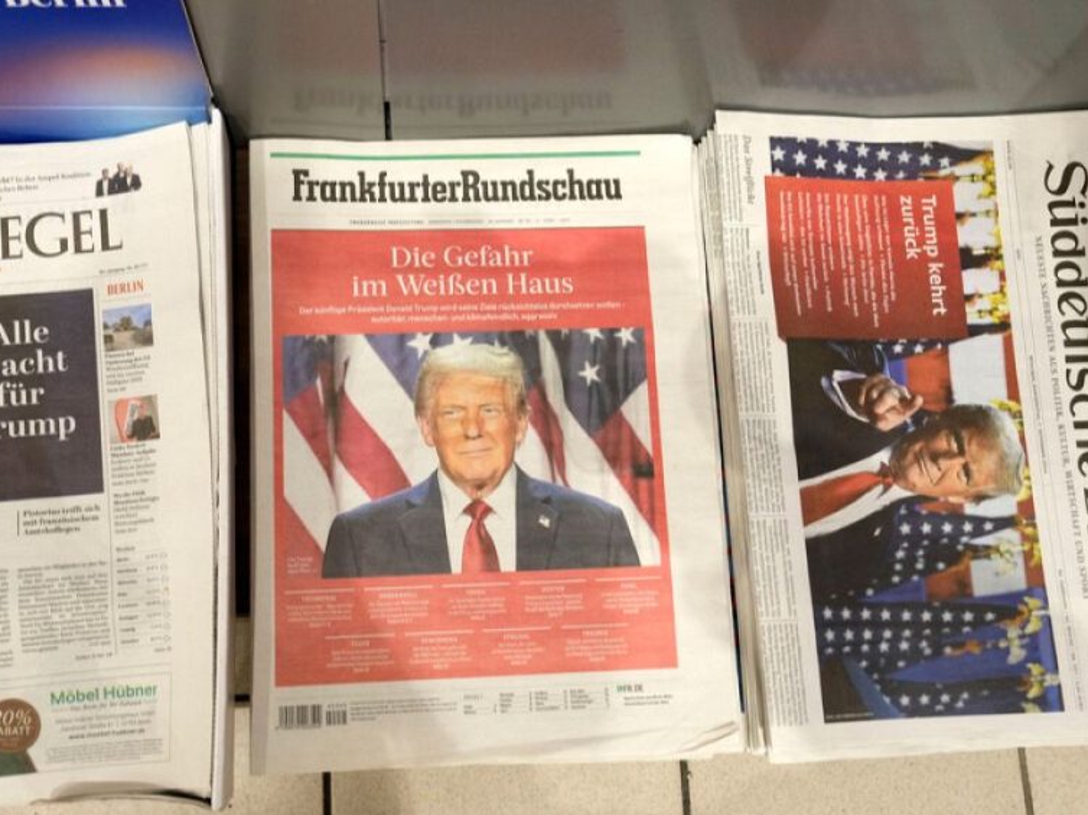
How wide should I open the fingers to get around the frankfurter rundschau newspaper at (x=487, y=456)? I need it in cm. Roughly 29.1 cm
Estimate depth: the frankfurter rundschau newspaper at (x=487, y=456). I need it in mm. Roughly 773 mm
